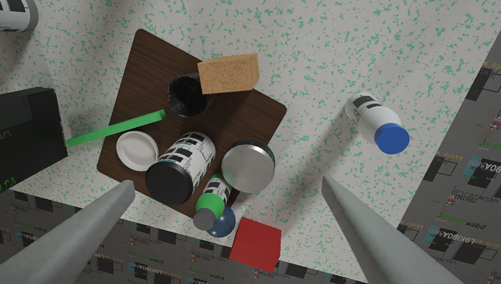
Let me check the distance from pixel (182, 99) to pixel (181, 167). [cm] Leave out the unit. 13
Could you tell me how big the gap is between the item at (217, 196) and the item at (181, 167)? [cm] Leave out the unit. 2
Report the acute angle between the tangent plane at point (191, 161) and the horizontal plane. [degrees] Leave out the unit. 90
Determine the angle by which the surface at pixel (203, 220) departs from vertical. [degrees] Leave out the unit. 90
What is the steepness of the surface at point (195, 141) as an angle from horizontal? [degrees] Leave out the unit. 90
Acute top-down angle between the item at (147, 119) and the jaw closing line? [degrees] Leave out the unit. 17
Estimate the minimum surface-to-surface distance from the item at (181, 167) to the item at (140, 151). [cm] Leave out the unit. 3
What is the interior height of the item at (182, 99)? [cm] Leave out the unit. 5
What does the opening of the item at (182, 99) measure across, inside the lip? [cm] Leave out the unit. 6
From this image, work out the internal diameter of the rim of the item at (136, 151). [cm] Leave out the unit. 7
